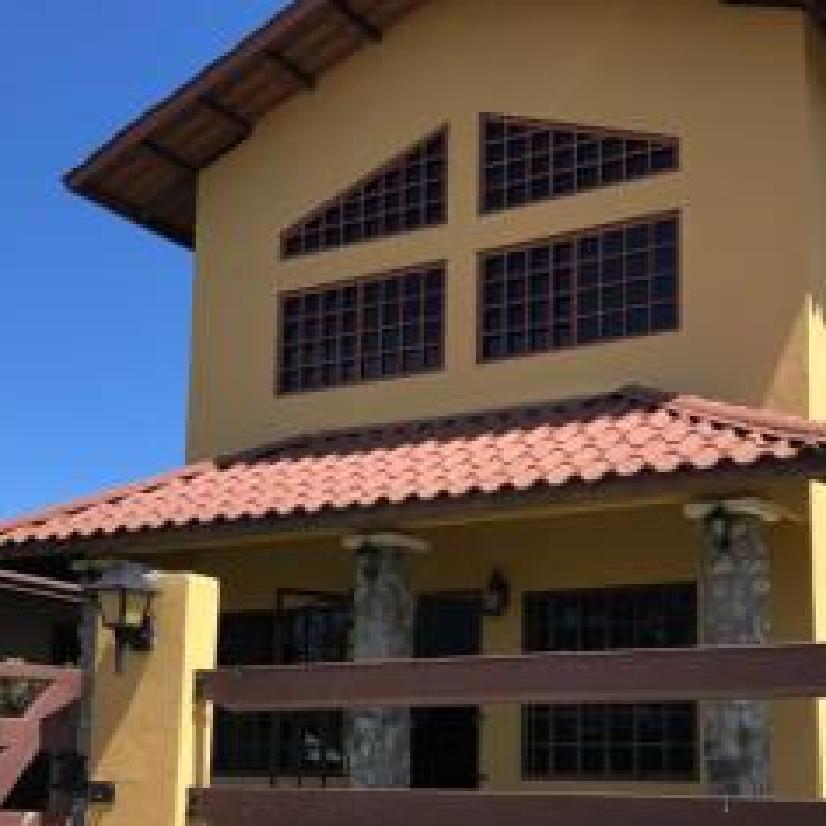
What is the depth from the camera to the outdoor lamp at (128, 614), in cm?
567.2
